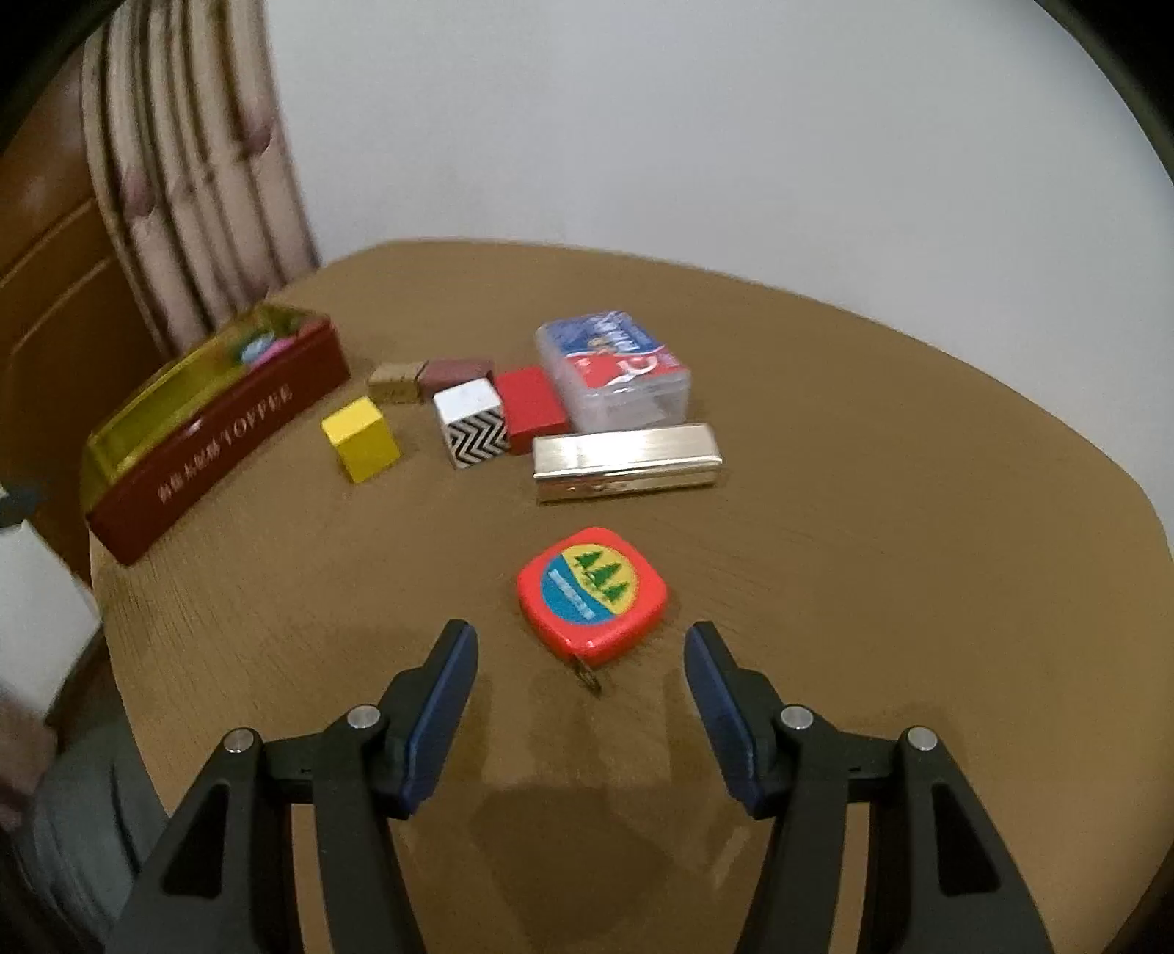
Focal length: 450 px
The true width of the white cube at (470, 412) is 32 millimetres.
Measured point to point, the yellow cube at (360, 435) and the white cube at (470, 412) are 63 millimetres apart.
